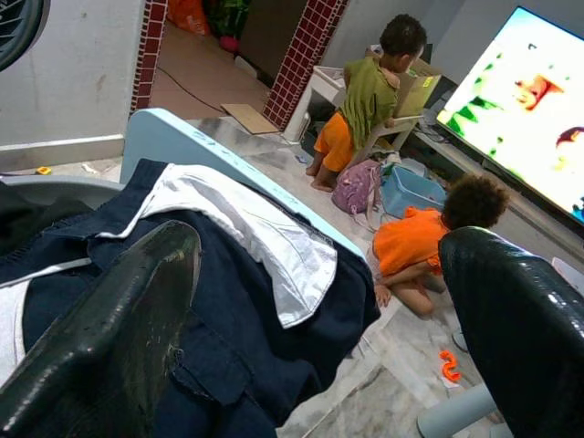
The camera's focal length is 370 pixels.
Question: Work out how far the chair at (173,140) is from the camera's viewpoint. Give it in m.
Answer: The depth is 0.471 meters.

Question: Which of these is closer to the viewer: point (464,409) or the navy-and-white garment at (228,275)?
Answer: Closer: the navy-and-white garment at (228,275)

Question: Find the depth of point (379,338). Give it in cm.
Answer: 115.8 centimeters from the camera.

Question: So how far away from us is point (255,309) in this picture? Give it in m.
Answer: Looks like 0.361 meters.

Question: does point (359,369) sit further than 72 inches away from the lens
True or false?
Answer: false

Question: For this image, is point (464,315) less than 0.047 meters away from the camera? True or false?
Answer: false

